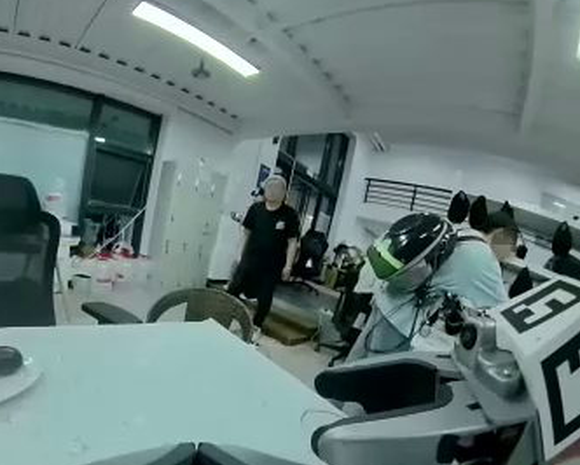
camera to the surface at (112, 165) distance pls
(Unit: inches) roughly 126.3 in
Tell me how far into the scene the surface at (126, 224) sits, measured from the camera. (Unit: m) roughly 3.406 m
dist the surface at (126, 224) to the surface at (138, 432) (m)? roughly 3.868 m
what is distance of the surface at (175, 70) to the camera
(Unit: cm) roughly 309.5 cm
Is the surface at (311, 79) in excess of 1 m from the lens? yes
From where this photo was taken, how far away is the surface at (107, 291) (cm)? roughly 262.2 cm
